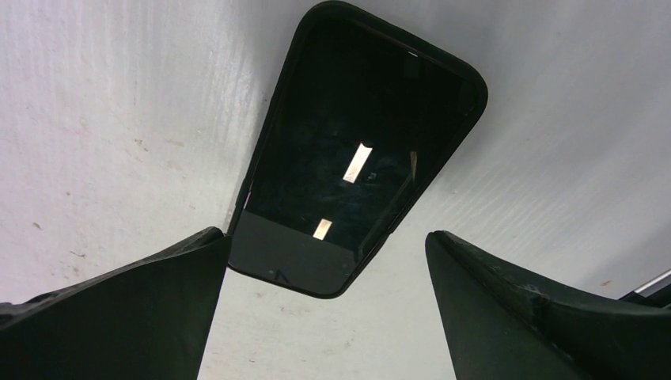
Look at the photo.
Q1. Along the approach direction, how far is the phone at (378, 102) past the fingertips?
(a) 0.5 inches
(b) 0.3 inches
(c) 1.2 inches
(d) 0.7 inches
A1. c

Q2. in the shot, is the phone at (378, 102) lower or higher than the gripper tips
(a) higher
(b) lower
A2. a

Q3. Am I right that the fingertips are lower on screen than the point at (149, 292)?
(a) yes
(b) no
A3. b

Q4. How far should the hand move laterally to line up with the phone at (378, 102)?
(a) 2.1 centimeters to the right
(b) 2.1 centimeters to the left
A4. a

